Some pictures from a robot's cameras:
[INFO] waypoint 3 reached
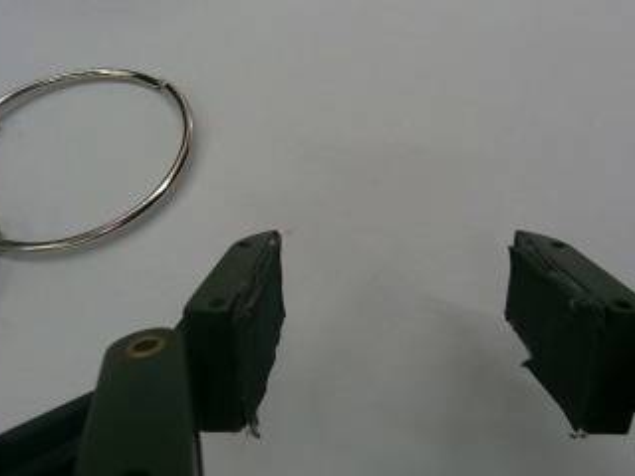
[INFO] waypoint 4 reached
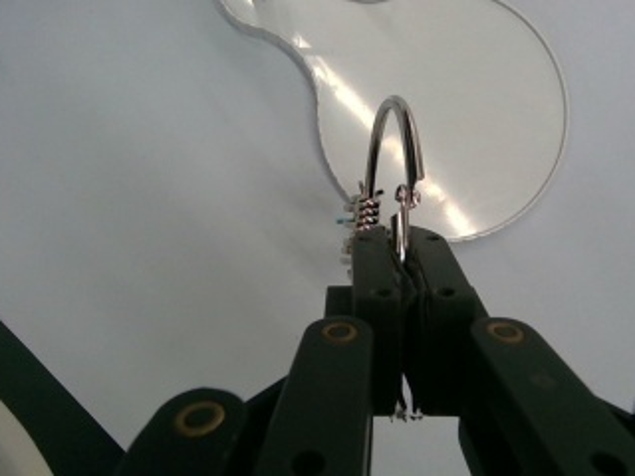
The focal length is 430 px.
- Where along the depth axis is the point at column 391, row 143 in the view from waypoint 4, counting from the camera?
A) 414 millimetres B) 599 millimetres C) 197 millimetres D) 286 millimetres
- D
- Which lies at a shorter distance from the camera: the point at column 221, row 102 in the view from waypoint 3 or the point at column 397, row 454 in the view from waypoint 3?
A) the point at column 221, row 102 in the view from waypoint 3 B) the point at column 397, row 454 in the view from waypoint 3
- B
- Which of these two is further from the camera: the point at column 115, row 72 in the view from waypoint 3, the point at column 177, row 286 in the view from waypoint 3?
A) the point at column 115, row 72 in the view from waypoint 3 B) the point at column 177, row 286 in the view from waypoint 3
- A
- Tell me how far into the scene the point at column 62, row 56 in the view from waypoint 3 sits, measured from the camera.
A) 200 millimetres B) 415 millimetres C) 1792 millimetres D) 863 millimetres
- A
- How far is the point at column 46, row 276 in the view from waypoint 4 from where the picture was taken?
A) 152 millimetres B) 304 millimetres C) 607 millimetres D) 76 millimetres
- B
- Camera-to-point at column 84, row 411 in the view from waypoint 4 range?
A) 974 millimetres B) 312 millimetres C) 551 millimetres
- B
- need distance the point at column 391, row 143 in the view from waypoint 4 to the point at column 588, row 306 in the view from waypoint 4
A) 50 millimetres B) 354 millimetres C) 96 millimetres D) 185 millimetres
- D
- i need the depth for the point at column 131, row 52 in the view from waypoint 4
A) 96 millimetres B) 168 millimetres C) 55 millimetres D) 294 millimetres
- D
